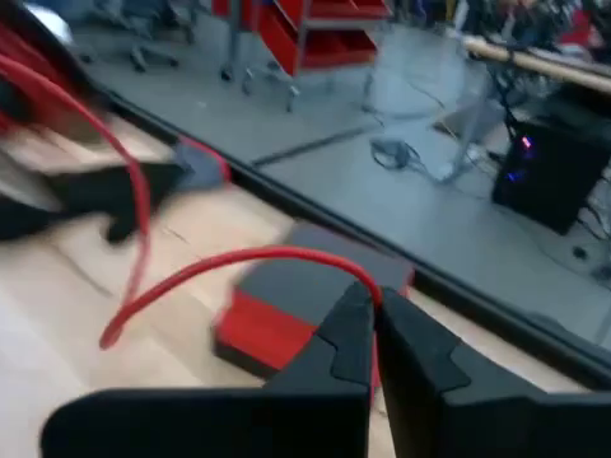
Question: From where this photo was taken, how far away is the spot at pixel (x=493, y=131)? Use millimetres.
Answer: Roughly 2979 millimetres.

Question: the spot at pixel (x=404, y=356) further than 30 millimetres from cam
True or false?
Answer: true

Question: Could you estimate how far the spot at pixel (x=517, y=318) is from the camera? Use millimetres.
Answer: 312 millimetres from the camera.

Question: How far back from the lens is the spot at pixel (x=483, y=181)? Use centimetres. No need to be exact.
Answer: The spot at pixel (x=483, y=181) sits about 247 centimetres away.

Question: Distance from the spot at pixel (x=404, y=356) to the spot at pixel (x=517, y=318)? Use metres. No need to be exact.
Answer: Around 0.29 metres.

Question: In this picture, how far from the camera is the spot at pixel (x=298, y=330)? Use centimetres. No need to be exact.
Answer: Close to 24 centimetres.

